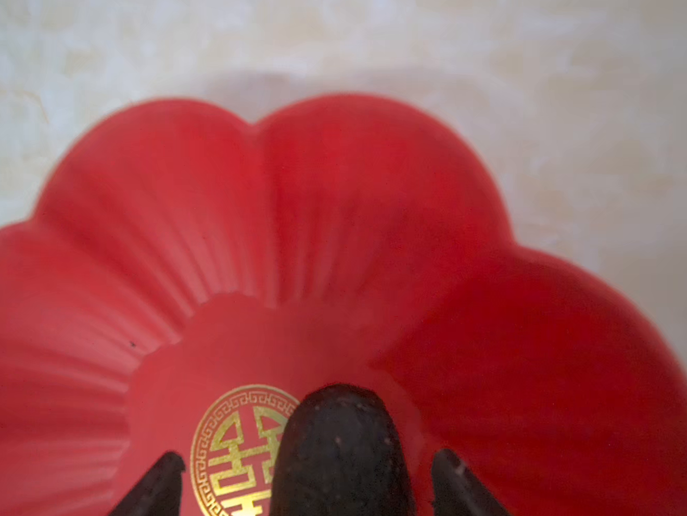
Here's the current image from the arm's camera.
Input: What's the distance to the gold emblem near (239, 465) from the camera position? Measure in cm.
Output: About 14.1 centimeters.
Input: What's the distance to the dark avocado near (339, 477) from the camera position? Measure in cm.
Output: About 9.8 centimeters.
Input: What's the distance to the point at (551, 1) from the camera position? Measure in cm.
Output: About 17.2 centimeters.
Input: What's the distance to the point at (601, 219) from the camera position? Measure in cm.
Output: About 15.3 centimeters.
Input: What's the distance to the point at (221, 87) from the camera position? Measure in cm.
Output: About 17.7 centimeters.
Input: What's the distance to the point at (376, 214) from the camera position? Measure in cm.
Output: About 12.2 centimeters.
